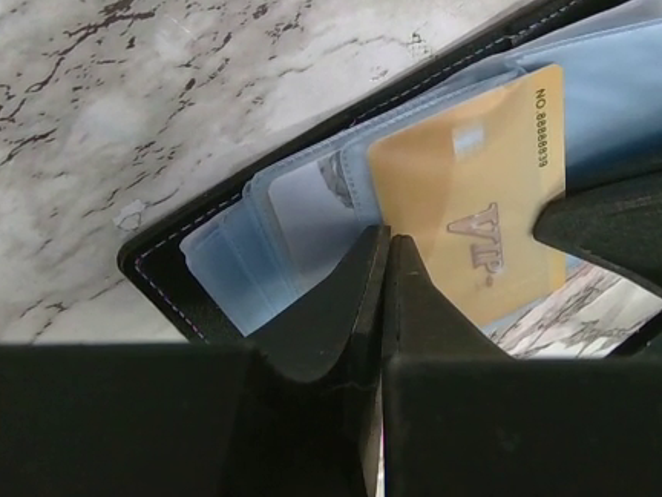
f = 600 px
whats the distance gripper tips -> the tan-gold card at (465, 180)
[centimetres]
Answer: The tan-gold card at (465, 180) is 2.7 centimetres away.
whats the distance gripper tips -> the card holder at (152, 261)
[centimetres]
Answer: The card holder at (152, 261) is 5.3 centimetres away.
